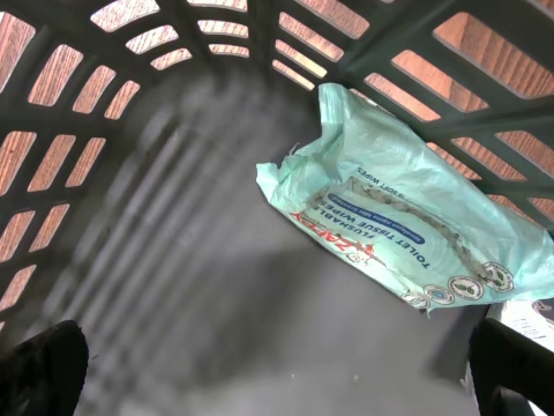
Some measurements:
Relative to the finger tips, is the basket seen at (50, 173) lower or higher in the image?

Higher

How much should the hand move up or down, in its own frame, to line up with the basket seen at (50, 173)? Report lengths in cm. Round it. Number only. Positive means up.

2

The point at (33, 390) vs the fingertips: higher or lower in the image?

Lower

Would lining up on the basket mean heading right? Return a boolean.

False

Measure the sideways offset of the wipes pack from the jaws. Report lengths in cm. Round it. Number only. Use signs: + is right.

5

